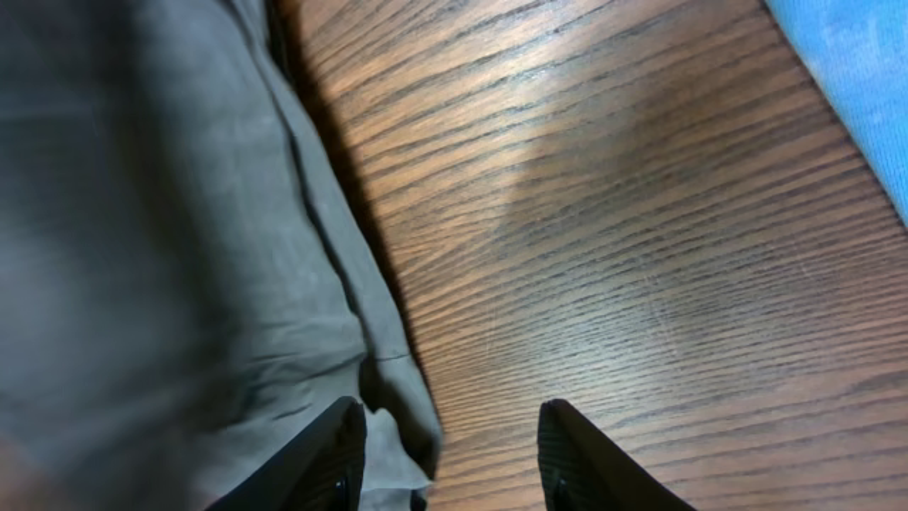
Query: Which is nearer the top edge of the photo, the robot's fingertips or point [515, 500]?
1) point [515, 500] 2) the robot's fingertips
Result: 2
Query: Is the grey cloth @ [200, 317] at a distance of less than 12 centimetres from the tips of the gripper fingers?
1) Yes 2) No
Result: 2
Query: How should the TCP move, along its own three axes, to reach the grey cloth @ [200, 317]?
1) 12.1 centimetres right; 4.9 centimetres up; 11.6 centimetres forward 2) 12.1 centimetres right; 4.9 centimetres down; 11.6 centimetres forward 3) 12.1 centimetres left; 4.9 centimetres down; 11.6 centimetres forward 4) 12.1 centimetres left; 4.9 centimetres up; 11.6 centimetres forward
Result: 3
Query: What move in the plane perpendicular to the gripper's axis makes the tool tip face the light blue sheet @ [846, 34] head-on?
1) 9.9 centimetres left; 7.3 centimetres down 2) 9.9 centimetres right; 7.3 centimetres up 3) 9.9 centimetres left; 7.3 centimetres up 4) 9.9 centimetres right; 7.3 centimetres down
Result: 2
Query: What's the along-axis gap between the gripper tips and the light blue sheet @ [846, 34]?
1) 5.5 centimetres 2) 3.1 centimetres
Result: 1
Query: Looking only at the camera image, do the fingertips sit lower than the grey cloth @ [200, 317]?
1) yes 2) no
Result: 1
